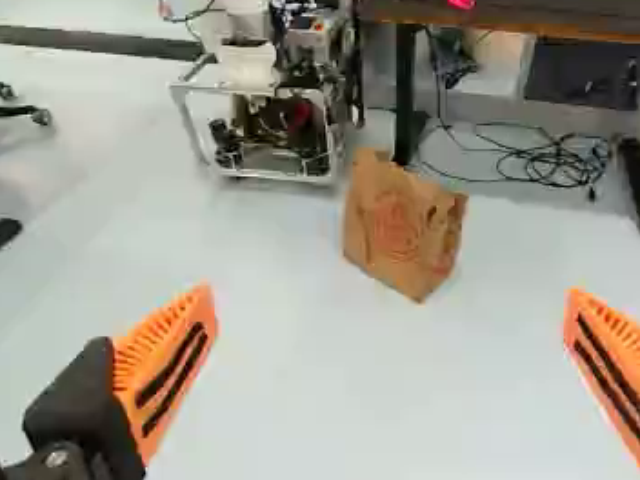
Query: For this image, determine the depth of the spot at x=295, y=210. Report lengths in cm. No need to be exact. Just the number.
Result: 154
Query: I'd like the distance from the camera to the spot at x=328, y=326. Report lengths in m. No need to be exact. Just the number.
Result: 1.19
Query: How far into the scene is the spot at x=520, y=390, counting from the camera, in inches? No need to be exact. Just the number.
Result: 39
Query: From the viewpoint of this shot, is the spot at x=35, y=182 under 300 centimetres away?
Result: yes
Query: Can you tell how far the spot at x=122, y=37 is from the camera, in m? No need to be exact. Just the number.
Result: 2.82
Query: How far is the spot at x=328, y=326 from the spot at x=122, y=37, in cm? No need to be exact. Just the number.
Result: 253
